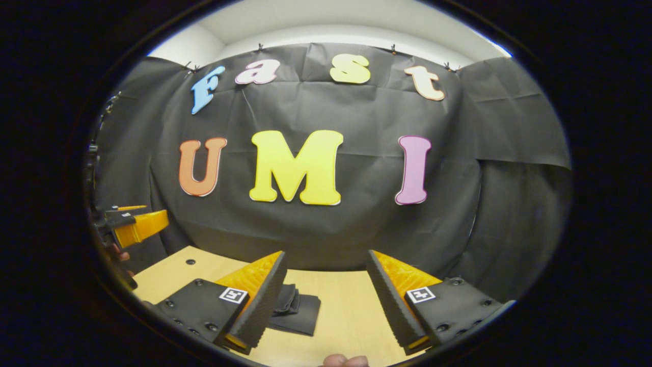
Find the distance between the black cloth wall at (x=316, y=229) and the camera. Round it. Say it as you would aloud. sixty centimetres
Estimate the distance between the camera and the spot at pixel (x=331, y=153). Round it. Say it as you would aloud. fifty-nine centimetres
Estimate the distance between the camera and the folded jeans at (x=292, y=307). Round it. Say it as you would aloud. thirty-seven centimetres
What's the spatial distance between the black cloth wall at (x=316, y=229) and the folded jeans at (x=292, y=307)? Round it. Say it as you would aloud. thirty-five centimetres
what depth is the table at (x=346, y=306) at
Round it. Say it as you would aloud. forty-one centimetres
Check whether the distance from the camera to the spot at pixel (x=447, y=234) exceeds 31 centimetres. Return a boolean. true
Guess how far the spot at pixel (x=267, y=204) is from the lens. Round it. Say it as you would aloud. sixty centimetres
